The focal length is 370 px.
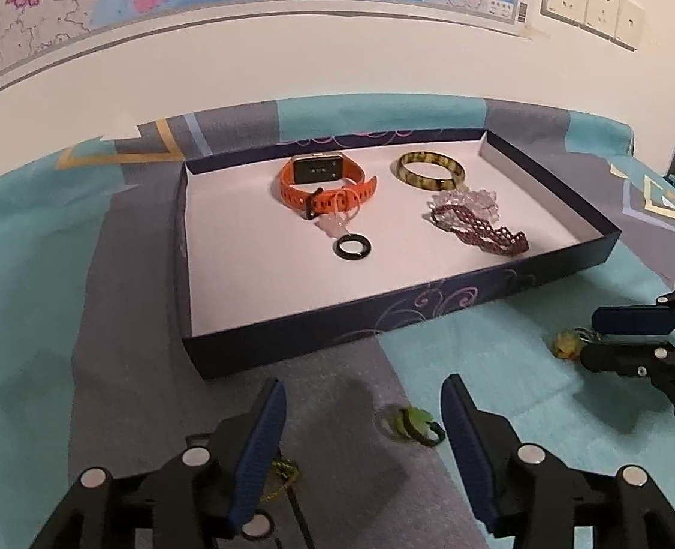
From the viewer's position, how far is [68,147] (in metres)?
0.29

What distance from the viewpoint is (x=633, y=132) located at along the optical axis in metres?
0.51

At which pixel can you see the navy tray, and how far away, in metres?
(390, 317), 0.178 metres

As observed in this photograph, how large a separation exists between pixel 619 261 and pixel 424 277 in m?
0.18

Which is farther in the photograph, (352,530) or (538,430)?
(538,430)

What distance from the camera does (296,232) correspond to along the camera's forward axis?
0.808 feet

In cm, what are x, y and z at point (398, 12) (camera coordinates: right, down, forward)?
(6.0, -28.1, 31.7)

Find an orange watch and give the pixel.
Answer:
(327, 182)

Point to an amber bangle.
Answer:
(431,173)

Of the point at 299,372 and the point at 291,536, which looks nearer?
the point at 291,536

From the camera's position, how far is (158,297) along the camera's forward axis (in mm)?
203

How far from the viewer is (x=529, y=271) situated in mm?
196

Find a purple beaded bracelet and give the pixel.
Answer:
(479,230)

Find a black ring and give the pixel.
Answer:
(353,246)

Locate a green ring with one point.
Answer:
[413, 422]

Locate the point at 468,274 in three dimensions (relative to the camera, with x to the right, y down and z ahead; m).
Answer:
(0.066, 0.000, 0.177)

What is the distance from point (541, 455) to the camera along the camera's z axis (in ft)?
0.22

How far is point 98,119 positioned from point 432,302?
1.183ft

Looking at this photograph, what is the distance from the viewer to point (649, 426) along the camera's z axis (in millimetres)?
135

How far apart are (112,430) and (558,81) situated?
61.7 centimetres

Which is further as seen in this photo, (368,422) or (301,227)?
(301,227)

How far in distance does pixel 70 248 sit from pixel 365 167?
0.857ft

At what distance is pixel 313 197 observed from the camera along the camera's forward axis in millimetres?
247
